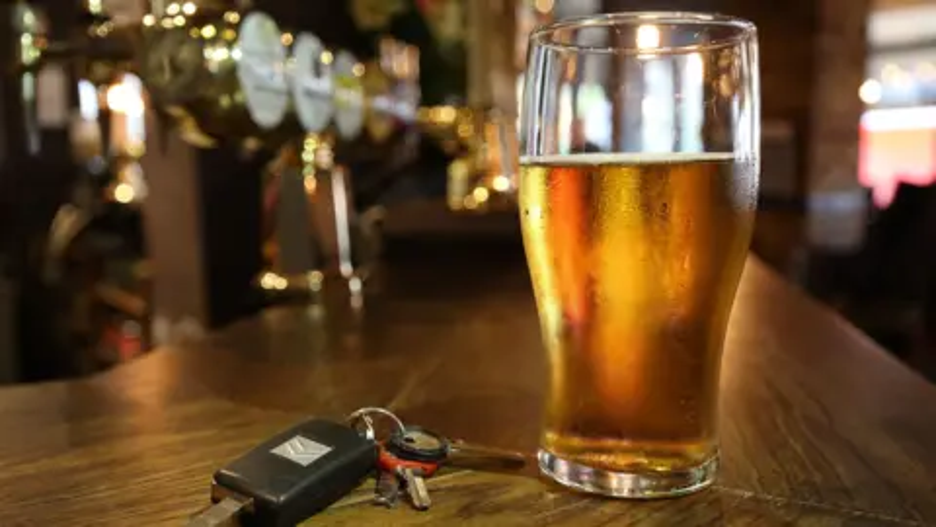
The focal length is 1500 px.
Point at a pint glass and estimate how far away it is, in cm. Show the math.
Position in the image: (636, 239)
Opposite edges: (624, 496), (648, 12)
Size in pixels = √((648 - 624)² + (496 - 12)²) = 485 px
Real size ≈ 16.0 cm
Depth = focal length · real size / size in pixels = 1500 · 16.0 / 485 = 49.5 cm
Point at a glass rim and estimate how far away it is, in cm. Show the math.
Position in the image: (646, 18)
Opposite edges: (531, 34), (755, 28)
Size in pixels = √((755 - 531)² + (34 - 28)²) = 224 px
Real size ≈ 7.4 cm
Depth = focal length · real size / size in pixels = 1500 · 7.4 / 224 = 49.6 cm
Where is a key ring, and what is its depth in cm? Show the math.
Position in the image: (371, 422)
Opposite edges: (348, 418), (402, 422)
Size in pixels = √((402 - 348)² + (422 - 418)²) = 54 px
Real size ≈ 1.9 cm
Depth = focal length · real size / size in pixels = 1500 · 1.9 / 54 = 52.8 cm
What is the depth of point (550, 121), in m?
0.51
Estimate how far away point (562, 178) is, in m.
0.49
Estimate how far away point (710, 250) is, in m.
0.49
